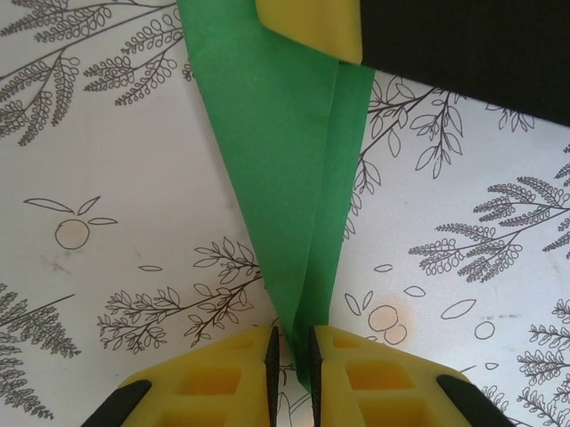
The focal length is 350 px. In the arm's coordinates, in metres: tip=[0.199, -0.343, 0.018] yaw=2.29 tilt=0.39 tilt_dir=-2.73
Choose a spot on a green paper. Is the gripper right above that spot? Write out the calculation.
Green paper: pixel (286, 107)
Spot straight below the gripper: (293, 337)
Gap right in the image ≈ -0.001 m
Gap up in the image ≈ 0.062 m
Image right, in the arm's axes = (cos(yaw), sin(yaw)) = (cos(2.29), sin(2.29)) = (-0.659, 0.752)
Image up, in the arm's axes = (-sin(yaw), cos(yaw)) = (-0.752, -0.659)
Move = gap right × image right + gap up × image up = -0.001 × (-0.659, 0.752) + 0.062 × (-0.752, -0.659) = (-0.046, -0.042) m
Goal = tip + move = (0.199, -0.343) + (-0.046, -0.042) = (0.153, -0.385) m
Length of the move = √((-0.046)² + (-0.042)²) = 0.062 m
Lined up (within 0.02 m)? 0.062 ≥ 0.02, so no
